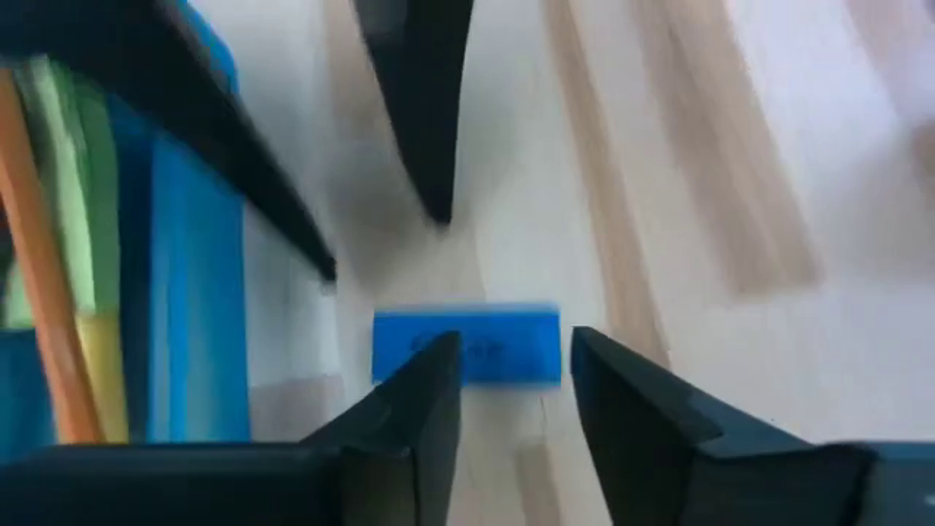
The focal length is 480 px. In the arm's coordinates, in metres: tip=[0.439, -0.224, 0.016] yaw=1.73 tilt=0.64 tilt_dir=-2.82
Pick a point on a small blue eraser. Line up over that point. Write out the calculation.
Small blue eraser: pixel (512, 333)
Spot straight below the gripper: (517, 356)
Error right in the image ≈ -0.001 m
Error up in the image ≈ 0.005 m
Image right, in the arm's axes = (cos(yaw), sin(yaw)) = (cos(1.73), sin(1.73)) = (-0.159, 0.987)
Image up, in the arm's axes = (-sin(yaw), cos(yaw)) = (-0.987, -0.159)
Move = error right × image right + error up × image up = -0.001 × (-0.159, 0.987) + 0.005 × (-0.987, -0.159) = (-0.005, -0.002) m
New position = tip + move = (0.439, -0.224) + (-0.005, -0.002) = (0.434, -0.226) m
Distance to move = √((-0.005)² + (-0.002)²) = 0.005 m
Lined up to begin with (within 0.02 m)? 0.005 < 0.02, so yes
